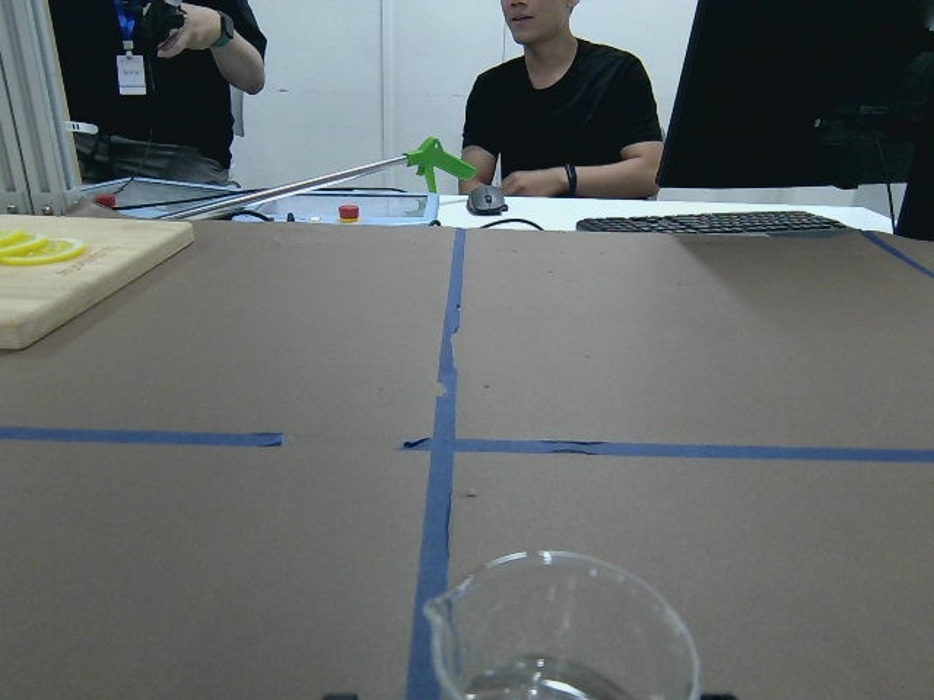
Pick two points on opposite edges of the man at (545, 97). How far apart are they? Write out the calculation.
Real size ≈ 45.0 cm
Opposite edges: (471, 95), (654, 102)
Size in the image = √((654 - 471)² + (102 - 95)²) = 183 px
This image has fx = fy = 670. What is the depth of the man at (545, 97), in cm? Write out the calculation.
Distance from the camera = focal length × real size / size in the image = 670 × 45.0 / 183 = 164.8 cm
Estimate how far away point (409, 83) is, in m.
2.378
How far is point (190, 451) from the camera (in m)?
0.294
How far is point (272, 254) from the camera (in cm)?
56.7
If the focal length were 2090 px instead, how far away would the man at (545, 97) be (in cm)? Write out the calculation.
Distance from the camera = focal length × real size / size in the image = 2090 × 45.0 / 183 = 513.9 cm
